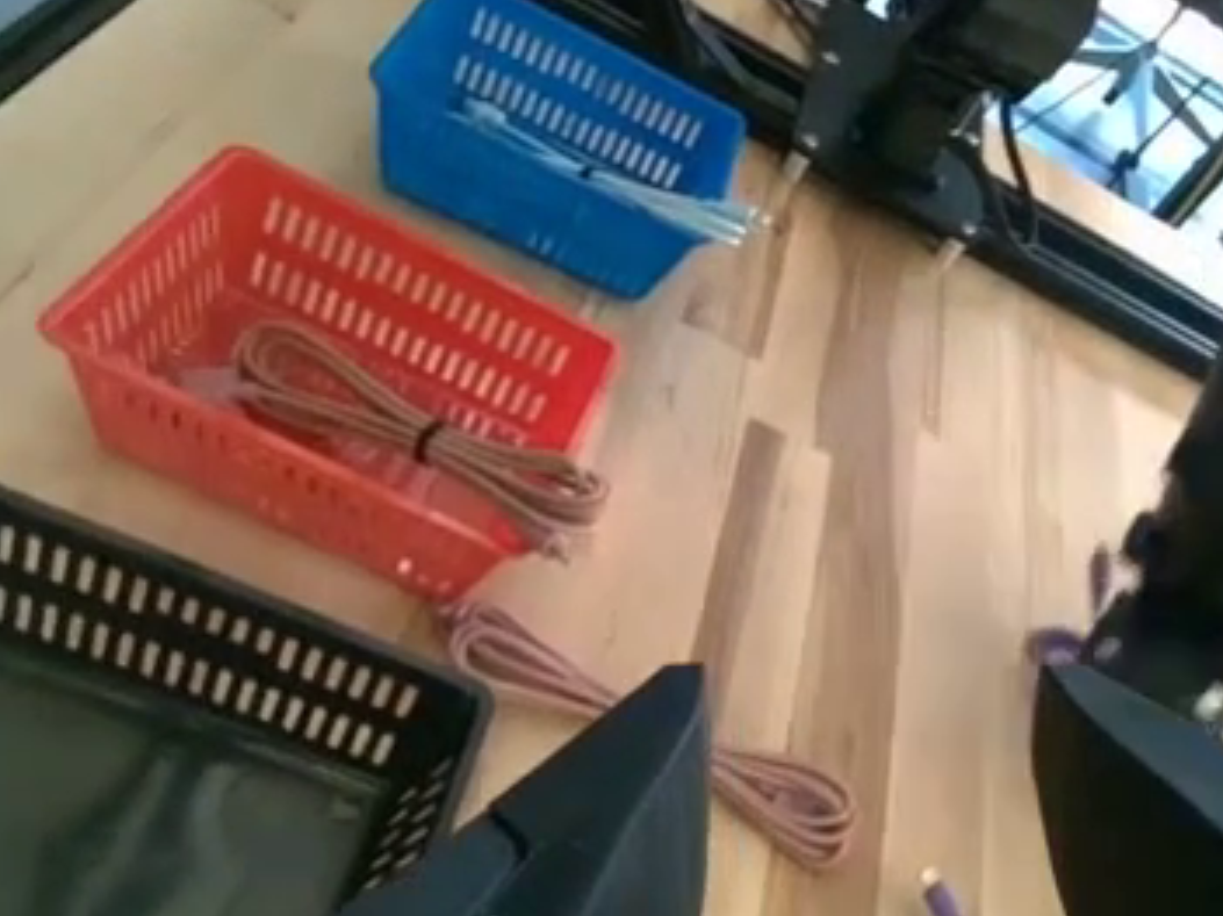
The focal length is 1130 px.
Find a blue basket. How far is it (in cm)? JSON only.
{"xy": [559, 123], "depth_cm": 55.9}
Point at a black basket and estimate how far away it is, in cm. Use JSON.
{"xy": [29, 722], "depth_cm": 30.6}
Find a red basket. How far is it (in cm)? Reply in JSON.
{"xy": [325, 374], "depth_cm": 39.5}
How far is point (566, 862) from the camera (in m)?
0.067
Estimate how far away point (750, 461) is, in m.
0.503
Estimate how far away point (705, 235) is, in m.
0.466
